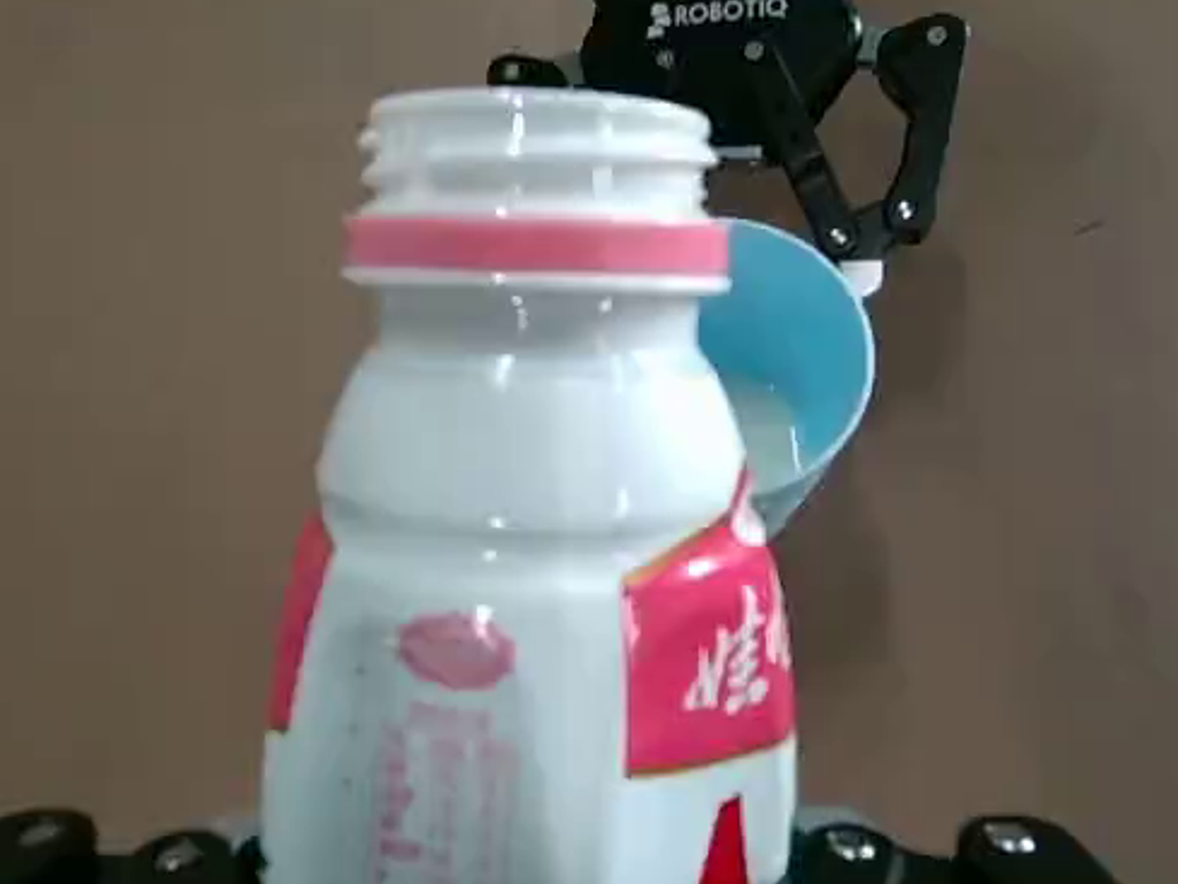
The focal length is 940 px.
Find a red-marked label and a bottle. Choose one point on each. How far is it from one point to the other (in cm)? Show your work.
Red-marked label: pixel (704, 629), depth ≈ 8.8 cm
Bottle: pixel (528, 757), depth ≈ 8.3 cm
Offset across the image ≈ 1.9 cm
Depth offset = 8.8 - 8.3 = 0.5 cm
Distance = √(offset across the image² + depth offset²) = √(1.9² + 0.5²) = 2.0 cm
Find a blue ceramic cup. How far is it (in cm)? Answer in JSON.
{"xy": [786, 340], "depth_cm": 24.3}
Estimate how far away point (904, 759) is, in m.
0.26
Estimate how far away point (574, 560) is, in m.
0.08
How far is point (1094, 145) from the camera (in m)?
0.34
